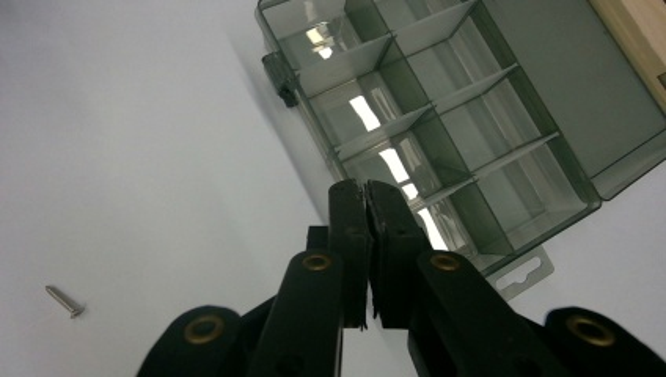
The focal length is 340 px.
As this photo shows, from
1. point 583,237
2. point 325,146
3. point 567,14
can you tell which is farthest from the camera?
point 567,14

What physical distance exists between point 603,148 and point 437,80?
132 mm

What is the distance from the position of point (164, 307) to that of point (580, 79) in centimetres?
32.8

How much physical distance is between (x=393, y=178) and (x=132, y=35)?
0.644ft

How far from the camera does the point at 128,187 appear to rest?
0.678 feet

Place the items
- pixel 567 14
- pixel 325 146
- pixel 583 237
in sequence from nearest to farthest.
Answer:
1. pixel 325 146
2. pixel 583 237
3. pixel 567 14

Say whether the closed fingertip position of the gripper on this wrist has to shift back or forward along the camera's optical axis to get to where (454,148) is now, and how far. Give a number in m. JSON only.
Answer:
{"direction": "forward", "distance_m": 0.080}

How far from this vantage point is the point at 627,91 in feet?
0.84

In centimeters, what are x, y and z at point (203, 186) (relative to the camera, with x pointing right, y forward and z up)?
(-8.0, 21.2, 0.2)

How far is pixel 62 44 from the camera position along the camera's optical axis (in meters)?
0.22

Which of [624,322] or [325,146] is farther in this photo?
[624,322]

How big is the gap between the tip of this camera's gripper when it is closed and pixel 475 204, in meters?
0.11

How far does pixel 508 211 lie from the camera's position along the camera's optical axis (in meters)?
0.23

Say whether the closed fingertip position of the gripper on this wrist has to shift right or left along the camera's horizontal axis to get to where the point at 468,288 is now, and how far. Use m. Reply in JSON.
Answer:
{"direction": "right", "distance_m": 0.017}

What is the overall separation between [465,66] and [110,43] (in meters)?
0.24

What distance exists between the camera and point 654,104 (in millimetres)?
258

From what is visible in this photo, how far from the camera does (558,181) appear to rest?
0.22 m

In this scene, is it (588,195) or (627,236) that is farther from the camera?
(627,236)

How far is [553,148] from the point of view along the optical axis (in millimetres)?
213

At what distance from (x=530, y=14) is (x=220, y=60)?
233 millimetres

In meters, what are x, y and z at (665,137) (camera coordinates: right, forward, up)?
(0.249, 0.253, 0.039)

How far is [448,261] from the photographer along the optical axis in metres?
0.07

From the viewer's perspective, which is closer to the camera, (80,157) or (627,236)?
(80,157)

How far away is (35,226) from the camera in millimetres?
197

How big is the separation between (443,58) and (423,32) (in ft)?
0.12

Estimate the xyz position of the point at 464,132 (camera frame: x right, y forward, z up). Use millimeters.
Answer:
(93, 239, 40)

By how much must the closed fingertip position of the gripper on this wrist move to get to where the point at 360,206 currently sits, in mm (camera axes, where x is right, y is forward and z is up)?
(-2, -24, 4)
